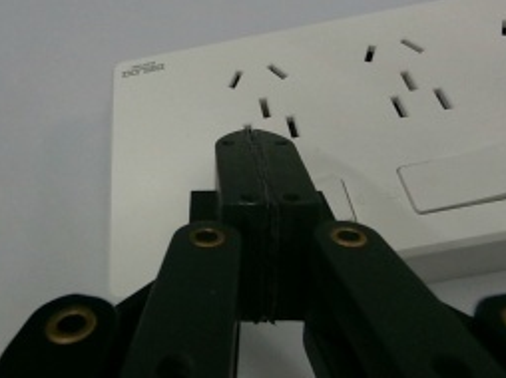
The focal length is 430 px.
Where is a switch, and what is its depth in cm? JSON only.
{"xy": [481, 176], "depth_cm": 10.8}
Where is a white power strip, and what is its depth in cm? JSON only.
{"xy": [451, 104], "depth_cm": 12.3}
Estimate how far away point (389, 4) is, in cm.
18.9
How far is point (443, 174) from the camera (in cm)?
11.0
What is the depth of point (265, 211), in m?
0.075
